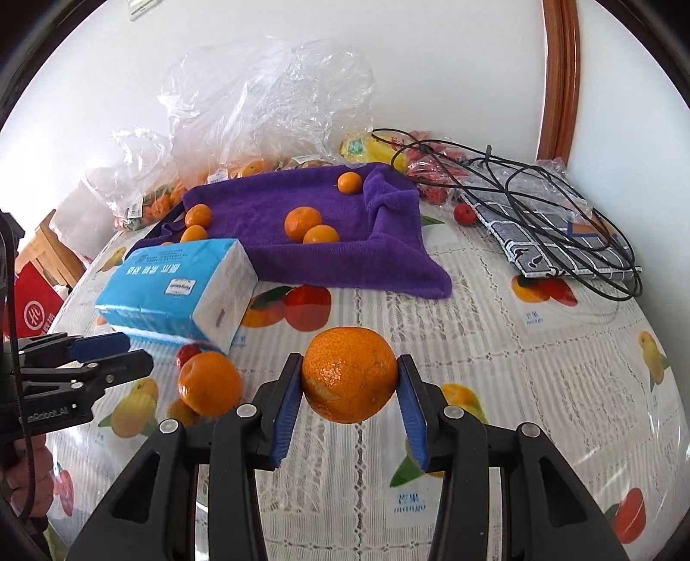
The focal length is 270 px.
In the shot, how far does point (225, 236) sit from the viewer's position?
12.27 inches

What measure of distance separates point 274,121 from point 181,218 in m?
0.21

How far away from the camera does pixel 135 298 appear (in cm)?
16.5

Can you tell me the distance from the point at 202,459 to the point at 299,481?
85 mm

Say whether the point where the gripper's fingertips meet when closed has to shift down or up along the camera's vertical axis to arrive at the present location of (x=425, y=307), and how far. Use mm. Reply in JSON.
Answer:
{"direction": "up", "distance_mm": 25}

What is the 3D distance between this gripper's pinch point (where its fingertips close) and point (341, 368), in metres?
0.03

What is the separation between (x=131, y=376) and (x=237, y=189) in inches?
13.85

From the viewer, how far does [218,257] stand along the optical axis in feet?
0.61

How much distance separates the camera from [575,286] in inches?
8.00

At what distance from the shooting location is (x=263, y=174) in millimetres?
378

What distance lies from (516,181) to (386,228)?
0.779ft

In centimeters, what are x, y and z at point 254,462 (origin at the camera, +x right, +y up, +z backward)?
(-2.8, -5.0, -6.3)

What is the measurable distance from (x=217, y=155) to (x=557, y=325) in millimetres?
514

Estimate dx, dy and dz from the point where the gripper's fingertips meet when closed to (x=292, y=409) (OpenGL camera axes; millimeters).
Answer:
(-23, -6, 40)

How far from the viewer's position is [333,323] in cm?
20.8

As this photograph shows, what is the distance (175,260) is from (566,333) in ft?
1.12

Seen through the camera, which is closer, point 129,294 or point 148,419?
point 148,419

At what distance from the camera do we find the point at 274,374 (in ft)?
0.59

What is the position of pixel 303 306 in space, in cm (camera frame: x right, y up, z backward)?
(-3.9, -1.0, -22.2)

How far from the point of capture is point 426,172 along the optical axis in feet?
1.08

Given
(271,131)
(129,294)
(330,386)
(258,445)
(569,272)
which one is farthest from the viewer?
(271,131)

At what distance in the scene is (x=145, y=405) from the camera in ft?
0.52

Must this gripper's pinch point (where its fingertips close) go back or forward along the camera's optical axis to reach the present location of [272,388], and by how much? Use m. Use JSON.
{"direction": "back", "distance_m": 0.040}

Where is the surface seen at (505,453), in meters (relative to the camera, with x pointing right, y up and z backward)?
(0.048, -0.049, -0.060)

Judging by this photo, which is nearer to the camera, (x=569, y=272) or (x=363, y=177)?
(x=569, y=272)

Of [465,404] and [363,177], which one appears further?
[363,177]

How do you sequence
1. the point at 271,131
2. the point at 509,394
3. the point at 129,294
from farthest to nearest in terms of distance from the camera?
the point at 271,131
the point at 129,294
the point at 509,394
